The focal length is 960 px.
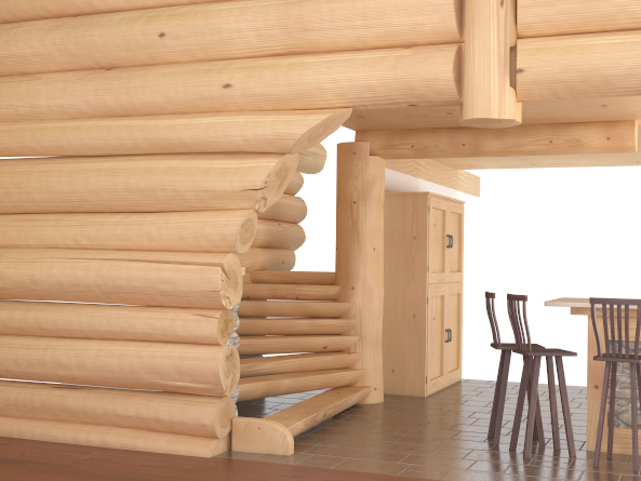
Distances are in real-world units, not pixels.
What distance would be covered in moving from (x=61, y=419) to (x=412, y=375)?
4554 millimetres

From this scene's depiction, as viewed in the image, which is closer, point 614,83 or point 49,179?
point 614,83

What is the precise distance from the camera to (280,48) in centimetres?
756

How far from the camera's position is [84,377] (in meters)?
8.05

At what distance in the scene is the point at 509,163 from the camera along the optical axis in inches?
555

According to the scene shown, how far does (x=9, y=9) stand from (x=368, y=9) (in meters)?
3.43

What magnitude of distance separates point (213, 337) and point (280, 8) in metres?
2.64

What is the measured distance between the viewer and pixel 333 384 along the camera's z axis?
32.8 feet

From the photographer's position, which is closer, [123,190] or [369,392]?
[123,190]

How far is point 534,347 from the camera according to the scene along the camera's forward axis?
8317 mm

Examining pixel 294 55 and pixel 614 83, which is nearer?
pixel 614 83

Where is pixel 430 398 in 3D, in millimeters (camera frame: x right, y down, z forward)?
(1277, 1829, 11123)

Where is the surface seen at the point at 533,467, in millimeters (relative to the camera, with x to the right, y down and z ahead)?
(1646, 1756, 7432)

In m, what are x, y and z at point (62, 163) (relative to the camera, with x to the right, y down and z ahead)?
(-2.25, -0.67, 8.31)

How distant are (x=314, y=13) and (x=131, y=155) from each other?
2037mm

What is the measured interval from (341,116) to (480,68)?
118 cm

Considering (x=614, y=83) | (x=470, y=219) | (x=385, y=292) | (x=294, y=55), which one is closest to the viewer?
(x=614, y=83)

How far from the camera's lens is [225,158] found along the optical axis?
7781mm

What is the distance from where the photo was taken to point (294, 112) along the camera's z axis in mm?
7490

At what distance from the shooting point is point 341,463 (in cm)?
745

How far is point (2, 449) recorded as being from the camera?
25.4 ft

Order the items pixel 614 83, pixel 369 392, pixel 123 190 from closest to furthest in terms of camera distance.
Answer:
pixel 614 83 < pixel 123 190 < pixel 369 392

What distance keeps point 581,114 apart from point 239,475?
16.1 ft
